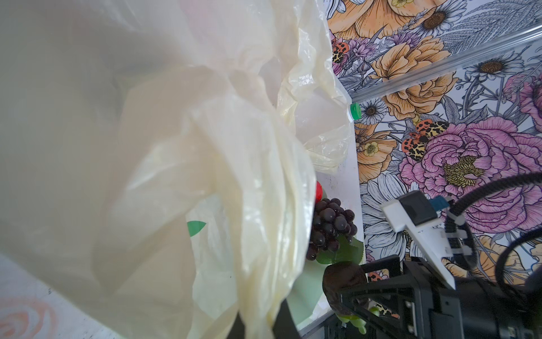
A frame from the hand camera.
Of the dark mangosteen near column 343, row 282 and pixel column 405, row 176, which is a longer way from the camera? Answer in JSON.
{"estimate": "pixel column 405, row 176"}

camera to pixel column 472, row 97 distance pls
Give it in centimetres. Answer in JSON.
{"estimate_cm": 64.7}

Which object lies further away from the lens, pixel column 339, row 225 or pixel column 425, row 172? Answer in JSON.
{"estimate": "pixel column 425, row 172"}

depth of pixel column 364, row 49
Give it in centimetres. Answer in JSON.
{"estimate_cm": 67.5}

